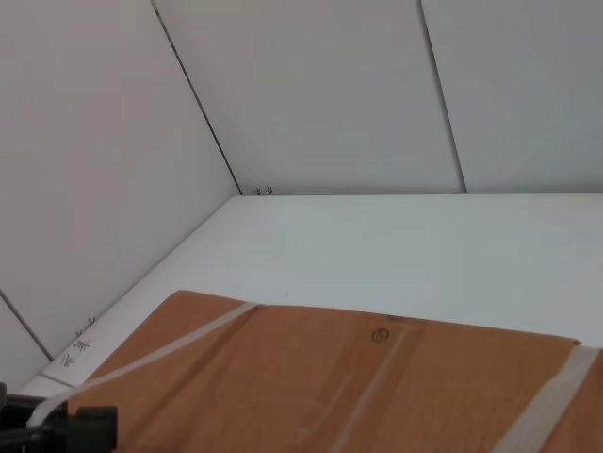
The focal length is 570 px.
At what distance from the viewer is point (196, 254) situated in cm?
86.9

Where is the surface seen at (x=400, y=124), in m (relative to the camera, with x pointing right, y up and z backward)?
(0.121, 0.134, -0.741)

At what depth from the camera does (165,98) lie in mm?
917

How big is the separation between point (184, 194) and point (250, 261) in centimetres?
23.5

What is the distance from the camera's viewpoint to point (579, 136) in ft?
2.014

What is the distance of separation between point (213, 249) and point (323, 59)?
1.049 ft

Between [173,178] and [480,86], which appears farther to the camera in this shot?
[173,178]

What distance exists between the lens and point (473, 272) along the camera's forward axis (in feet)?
1.938

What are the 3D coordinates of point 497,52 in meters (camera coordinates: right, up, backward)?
(0.202, 0.186, -0.612)

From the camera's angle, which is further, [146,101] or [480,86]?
[146,101]

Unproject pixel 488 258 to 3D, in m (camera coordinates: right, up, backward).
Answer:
(0.190, -0.032, -0.602)

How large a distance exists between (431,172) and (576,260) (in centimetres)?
25.2

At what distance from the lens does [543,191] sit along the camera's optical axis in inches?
26.67

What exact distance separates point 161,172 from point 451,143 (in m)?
0.461

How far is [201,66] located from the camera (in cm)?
90.3

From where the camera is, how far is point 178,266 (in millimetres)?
855

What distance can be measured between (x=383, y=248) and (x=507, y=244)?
0.145 metres

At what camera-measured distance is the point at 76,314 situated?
2.633 feet

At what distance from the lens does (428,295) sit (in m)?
0.584

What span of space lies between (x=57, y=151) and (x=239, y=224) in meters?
0.281
